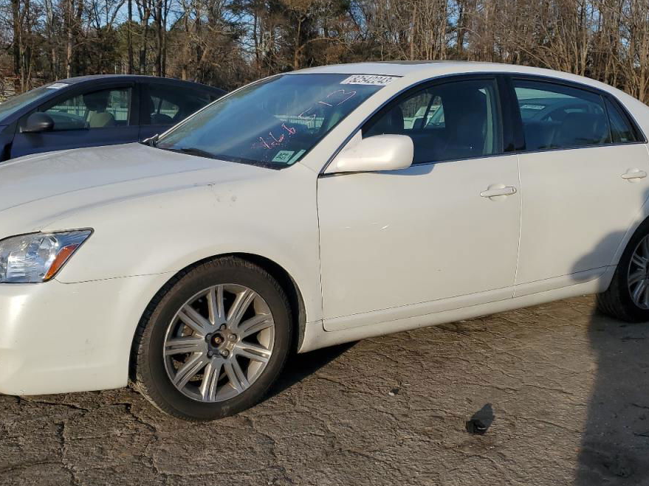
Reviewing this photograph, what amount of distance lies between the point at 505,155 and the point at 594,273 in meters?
1.01

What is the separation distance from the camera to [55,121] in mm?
7123

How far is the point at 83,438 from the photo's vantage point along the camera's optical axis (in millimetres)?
3215

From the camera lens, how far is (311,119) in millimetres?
3835

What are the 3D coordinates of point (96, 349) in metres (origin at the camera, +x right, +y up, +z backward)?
(-0.91, -0.43, -3.03)

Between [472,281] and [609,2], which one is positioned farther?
[609,2]

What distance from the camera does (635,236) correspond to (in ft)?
15.3

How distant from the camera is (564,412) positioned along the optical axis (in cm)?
356

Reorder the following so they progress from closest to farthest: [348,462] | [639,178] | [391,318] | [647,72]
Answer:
[348,462] → [391,318] → [639,178] → [647,72]

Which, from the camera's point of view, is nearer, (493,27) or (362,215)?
(362,215)

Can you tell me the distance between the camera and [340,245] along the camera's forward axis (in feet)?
11.5

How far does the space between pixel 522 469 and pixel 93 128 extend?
18.2 ft

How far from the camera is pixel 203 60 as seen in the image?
42.1 m

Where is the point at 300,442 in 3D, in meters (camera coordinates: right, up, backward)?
(-0.10, -0.85, -3.22)

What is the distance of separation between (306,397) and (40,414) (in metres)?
1.22

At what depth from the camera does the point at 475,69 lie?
13.9ft

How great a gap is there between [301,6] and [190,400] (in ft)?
143

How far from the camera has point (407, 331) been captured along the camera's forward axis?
467 cm

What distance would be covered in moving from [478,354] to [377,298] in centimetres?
95

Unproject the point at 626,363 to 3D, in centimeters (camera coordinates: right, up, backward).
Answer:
(169, -67, -422)

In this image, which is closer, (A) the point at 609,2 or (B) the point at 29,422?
(B) the point at 29,422

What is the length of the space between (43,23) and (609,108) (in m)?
37.8

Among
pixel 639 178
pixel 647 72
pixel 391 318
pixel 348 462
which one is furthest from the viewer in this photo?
pixel 647 72
